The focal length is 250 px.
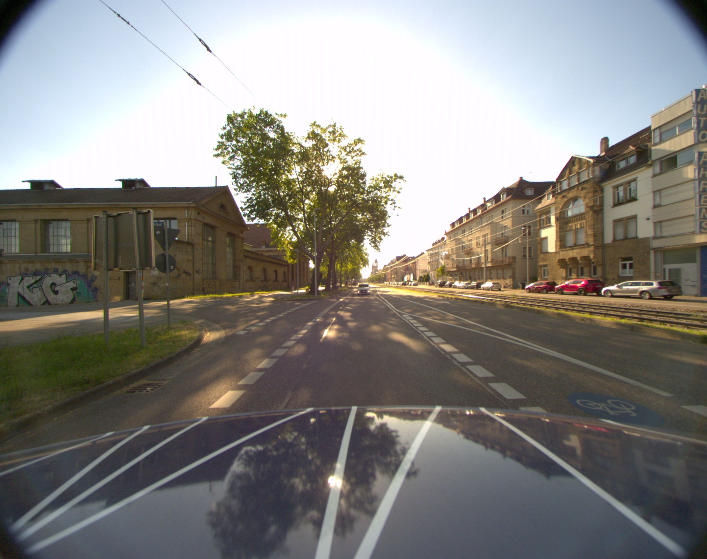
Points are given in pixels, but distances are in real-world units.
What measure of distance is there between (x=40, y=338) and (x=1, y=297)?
19434 millimetres

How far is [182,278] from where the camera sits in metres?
19.9

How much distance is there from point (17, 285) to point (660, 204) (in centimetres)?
5081

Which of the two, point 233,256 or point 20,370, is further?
point 233,256

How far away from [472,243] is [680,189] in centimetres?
3706

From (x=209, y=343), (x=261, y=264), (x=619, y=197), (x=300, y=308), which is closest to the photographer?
(x=209, y=343)

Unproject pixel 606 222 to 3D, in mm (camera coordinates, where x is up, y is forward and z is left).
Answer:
(6302, 26450, -26804)

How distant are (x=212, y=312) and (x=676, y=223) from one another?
35490 mm

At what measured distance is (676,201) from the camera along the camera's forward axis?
68.0ft

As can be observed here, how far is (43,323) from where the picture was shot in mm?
8218

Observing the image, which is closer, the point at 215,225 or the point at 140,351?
the point at 140,351

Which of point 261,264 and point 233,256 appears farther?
point 261,264

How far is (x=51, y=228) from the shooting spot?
860 inches

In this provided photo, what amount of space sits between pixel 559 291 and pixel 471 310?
22546 millimetres

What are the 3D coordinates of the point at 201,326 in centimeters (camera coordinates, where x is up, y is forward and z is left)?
(-158, 886, 547)

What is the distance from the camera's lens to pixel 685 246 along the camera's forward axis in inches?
781

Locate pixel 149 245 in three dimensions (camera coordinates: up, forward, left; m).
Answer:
(0.74, 5.03, 4.17)

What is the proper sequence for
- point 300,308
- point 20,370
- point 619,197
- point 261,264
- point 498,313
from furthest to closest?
1. point 261,264
2. point 619,197
3. point 300,308
4. point 498,313
5. point 20,370

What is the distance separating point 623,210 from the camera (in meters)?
24.7

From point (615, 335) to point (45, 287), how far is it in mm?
30170

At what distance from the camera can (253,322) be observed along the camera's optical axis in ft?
32.7

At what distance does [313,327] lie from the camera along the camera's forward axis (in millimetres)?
8835

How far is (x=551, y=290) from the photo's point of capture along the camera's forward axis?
2897 centimetres
